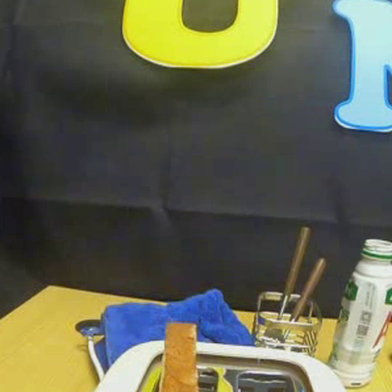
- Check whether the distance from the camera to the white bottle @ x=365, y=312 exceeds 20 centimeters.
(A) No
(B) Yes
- B
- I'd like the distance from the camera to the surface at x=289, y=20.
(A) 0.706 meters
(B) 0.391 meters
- A
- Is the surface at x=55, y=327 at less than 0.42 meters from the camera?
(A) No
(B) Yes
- A
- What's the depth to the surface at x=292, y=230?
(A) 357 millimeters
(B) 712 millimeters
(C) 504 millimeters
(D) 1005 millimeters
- B
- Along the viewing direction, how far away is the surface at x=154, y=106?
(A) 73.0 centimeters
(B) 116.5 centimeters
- A
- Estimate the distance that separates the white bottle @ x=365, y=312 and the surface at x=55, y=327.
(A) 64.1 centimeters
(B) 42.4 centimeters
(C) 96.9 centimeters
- B
